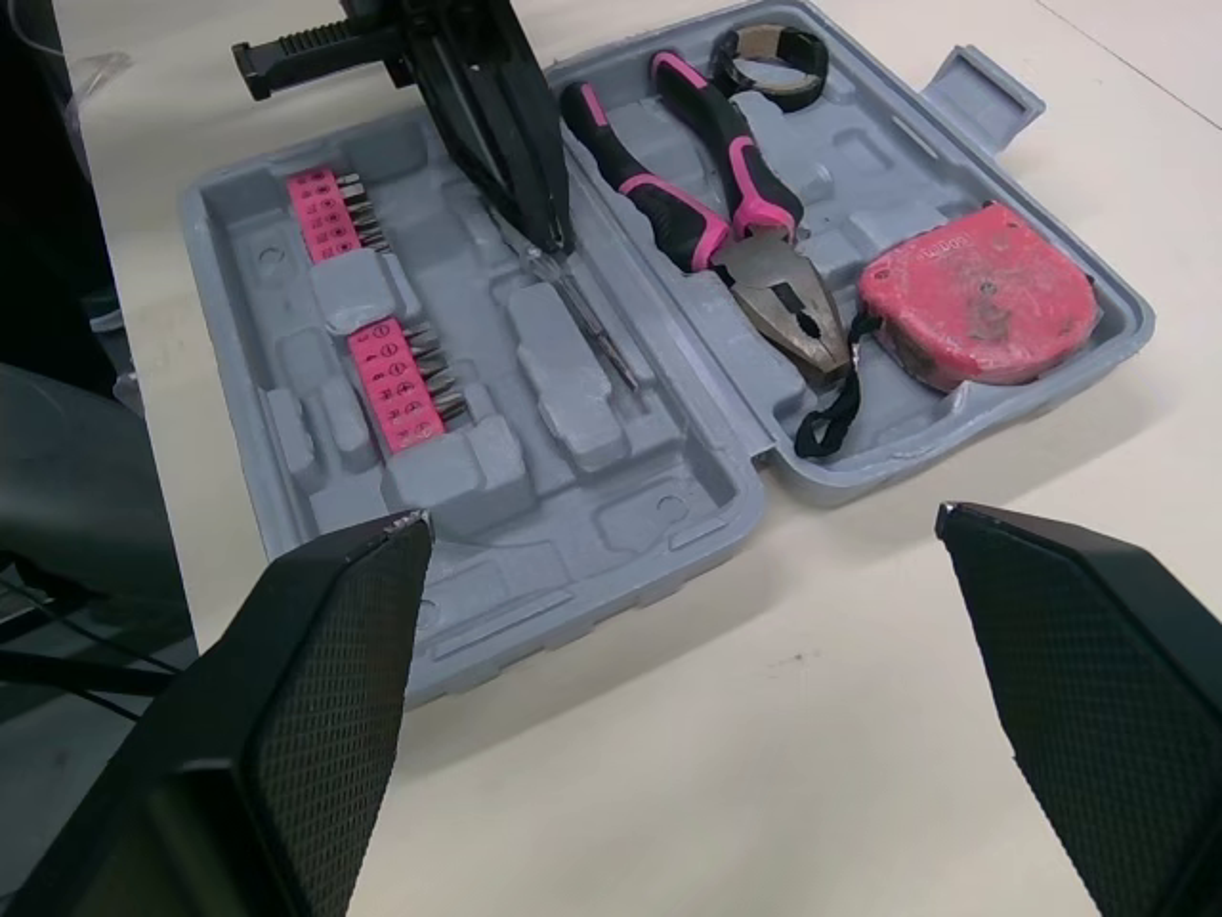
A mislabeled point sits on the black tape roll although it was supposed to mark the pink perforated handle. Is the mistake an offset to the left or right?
right
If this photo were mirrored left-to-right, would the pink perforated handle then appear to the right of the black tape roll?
yes
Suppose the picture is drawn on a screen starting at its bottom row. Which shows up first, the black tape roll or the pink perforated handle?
the pink perforated handle
